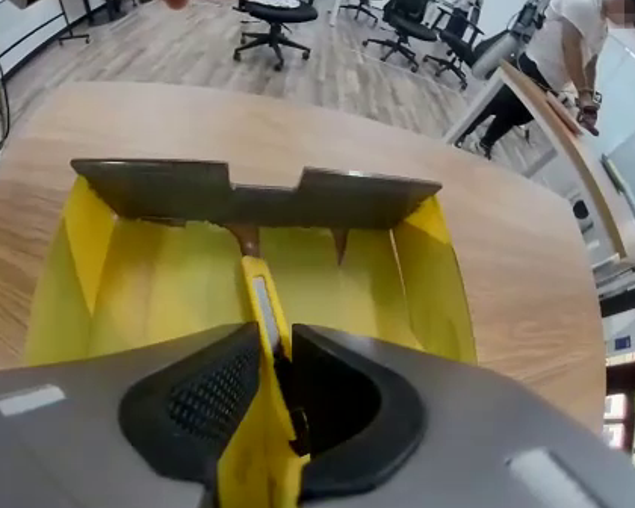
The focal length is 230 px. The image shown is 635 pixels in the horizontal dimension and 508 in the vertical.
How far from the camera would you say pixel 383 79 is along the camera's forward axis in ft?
5.65

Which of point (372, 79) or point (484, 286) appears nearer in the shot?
point (484, 286)

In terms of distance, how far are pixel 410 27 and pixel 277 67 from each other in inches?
56.95

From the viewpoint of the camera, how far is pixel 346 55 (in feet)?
5.65

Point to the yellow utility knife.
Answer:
(265, 322)

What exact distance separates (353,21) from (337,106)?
2306 millimetres

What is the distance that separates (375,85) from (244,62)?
113.0 cm

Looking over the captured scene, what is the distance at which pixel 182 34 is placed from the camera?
4.108 feet

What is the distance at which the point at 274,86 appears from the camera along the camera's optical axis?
128.6 centimetres

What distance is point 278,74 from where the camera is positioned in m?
1.35

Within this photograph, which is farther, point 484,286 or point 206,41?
point 206,41

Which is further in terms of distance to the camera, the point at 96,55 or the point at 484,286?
the point at 96,55

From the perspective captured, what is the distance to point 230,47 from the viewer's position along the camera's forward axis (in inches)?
52.40

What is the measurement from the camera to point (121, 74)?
0.95 m

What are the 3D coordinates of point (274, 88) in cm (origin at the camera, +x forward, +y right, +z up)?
(128.1, -26.4, 112.6)

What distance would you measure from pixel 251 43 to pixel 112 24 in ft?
6.29

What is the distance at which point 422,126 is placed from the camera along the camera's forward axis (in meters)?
1.61

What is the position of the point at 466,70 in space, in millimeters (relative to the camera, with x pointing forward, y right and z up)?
(2718, 2571, 2772)
